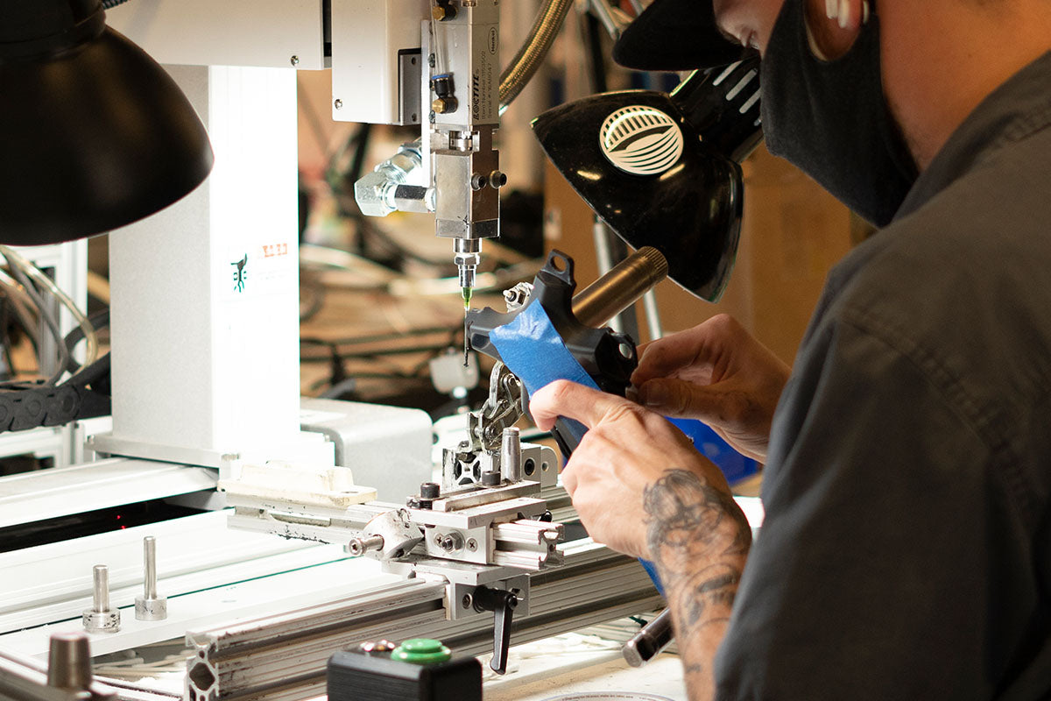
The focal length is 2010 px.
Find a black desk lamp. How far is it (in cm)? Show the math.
Position in the image: (666, 166)
Edge pixels: (589, 96), (739, 233)
Apparent size = sqrt((739 - 589)^2 + (233 - 96)^2) = 203 px
Real size ≈ 13.8 cm
Depth = focal length * real size / apparent size = 2010 * 13.8 / 203 = 136.6 cm
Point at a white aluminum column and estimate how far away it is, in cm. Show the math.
Position in the image: (215, 293)
Edge pixels: (193, 460), (246, 69)
Apparent size = sqrt((246 - 193)^2 + (460 - 69)^2) = 395 px
Real size ≈ 33.6 cm
Depth = focal length * real size / apparent size = 2010 * 33.6 / 395 = 171.0 cm
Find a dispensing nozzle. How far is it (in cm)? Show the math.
Position in the image: (467, 265)
Edge pixels: (467, 238), (467, 308)
Apparent size = 308 - 238 = 70 px
Real size ≈ 5.2 cm
Depth = focal length * real size / apparent size = 2010 * 5.2 / 70 = 149.3 cm
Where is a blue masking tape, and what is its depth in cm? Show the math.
Position in the image: (546, 367)
Edge pixels: (516, 316), (663, 591)
Apparent size = sqrt((663 - 516)^2 + (591 - 316)^2) = 312 px
Real size ≈ 20.7 cm
Depth = focal length * real size / apparent size = 2010 * 20.7 / 312 = 133.4 cm
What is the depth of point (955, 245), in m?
1.014
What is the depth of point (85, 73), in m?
1.171
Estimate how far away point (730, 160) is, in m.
1.394
